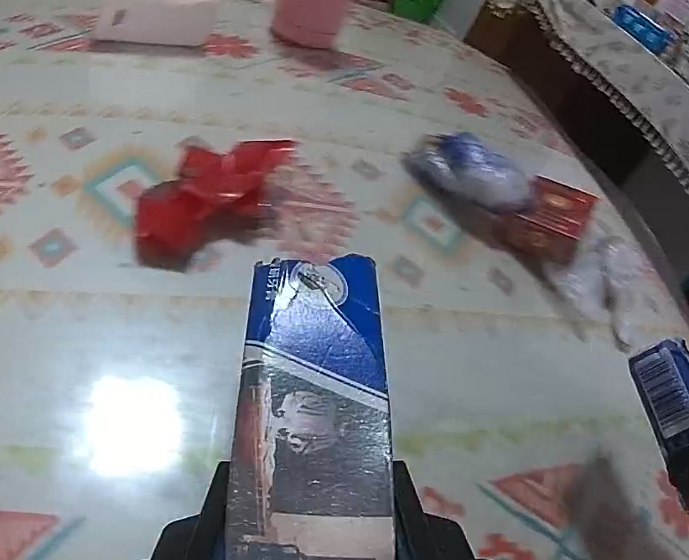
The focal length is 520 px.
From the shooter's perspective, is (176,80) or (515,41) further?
(515,41)

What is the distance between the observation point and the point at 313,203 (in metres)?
0.300

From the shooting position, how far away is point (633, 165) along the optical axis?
1.712m

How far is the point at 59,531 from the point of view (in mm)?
139

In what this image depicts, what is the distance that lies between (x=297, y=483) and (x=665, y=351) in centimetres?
17.1

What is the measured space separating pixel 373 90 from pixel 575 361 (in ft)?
0.945

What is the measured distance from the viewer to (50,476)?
0.491 feet

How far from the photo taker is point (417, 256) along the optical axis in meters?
0.303

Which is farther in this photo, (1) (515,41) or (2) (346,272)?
(1) (515,41)

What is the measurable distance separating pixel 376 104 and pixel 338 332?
1.152 feet

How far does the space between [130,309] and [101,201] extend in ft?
0.234

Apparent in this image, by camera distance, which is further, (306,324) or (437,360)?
(437,360)

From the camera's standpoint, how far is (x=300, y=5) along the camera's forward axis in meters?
0.427

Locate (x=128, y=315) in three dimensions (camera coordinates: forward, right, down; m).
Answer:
(0.206, -0.092, 0.014)

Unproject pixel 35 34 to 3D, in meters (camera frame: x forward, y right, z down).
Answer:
(0.336, -0.247, -0.213)

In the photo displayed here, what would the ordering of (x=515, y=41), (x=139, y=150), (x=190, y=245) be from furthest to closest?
(x=515, y=41), (x=139, y=150), (x=190, y=245)

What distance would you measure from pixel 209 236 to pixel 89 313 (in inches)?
2.99

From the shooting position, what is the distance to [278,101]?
37.0 cm

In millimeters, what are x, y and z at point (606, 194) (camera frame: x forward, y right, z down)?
(519, 292, -103)

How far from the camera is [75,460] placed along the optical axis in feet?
0.516

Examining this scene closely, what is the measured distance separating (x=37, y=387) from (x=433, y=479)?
0.168 m

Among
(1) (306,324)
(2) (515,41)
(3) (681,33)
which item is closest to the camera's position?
(1) (306,324)

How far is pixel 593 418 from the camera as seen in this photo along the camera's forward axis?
0.273 meters
